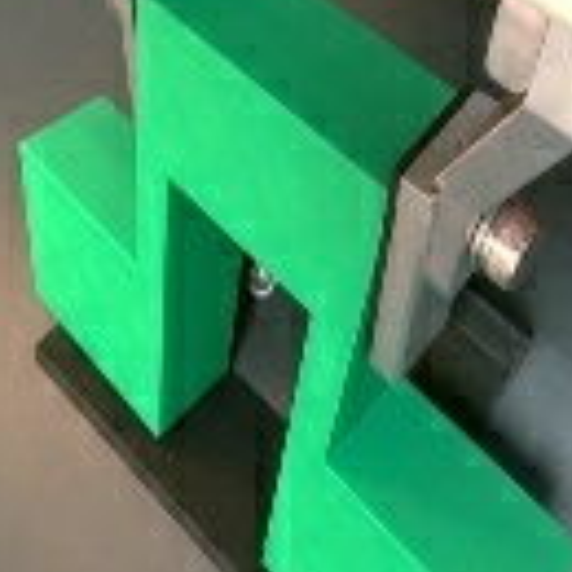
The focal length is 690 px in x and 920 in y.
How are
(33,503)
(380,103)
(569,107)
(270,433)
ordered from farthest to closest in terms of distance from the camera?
1. (33,503)
2. (270,433)
3. (380,103)
4. (569,107)

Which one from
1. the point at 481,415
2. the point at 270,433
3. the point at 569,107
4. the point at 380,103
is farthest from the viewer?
the point at 270,433

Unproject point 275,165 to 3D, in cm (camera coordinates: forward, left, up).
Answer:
(13.0, 0.2, 1.7)

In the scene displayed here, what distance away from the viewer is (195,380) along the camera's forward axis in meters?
0.203

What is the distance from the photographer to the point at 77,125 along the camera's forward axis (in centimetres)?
20.3

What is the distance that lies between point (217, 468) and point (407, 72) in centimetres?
10.6

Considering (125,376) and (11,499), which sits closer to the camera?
(125,376)

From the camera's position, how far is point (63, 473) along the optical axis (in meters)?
0.252

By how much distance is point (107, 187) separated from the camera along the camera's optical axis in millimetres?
190

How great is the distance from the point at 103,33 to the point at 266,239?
0.140 m

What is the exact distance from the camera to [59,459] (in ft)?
0.829

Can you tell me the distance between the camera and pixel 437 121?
11.9 centimetres

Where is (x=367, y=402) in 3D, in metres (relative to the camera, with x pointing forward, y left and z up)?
(0.159, -0.019, -0.020)

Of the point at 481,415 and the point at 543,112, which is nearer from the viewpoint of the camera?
the point at 543,112

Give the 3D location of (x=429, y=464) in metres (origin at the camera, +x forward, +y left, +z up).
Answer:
(0.158, -0.033, -0.031)

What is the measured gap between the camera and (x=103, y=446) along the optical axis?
0.806 feet

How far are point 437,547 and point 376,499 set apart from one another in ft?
0.049

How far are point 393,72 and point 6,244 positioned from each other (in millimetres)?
183

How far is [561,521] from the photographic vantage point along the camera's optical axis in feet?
0.632

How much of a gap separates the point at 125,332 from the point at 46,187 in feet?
0.126

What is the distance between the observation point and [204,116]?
5.45 inches

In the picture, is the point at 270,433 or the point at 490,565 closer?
the point at 490,565

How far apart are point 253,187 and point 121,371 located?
8.2 cm
